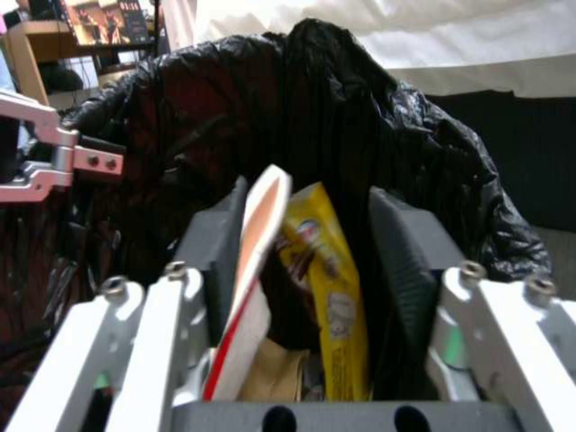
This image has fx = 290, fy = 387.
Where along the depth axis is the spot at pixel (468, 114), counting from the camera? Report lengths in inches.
12.9

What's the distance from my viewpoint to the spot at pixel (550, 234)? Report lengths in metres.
0.352

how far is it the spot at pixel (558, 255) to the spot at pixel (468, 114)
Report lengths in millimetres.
193

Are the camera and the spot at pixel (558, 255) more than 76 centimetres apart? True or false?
False.

